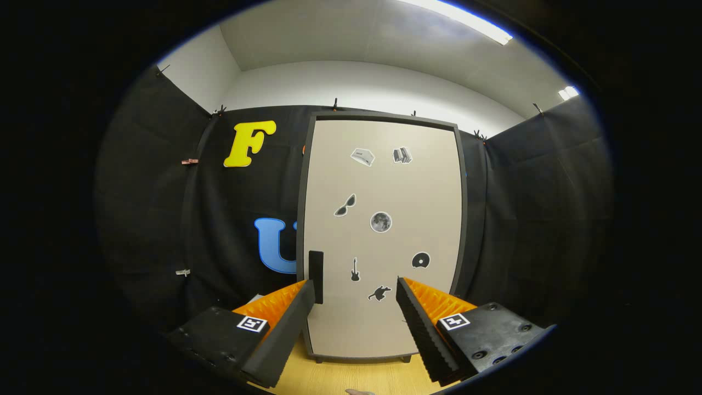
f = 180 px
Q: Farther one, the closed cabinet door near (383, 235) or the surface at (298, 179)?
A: The surface at (298, 179) is more distant.
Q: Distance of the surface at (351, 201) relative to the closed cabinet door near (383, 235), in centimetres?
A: Best guess: 9.7 centimetres.
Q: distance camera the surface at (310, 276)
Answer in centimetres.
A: Roughly 32.7 centimetres.
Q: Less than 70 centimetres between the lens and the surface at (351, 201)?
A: yes
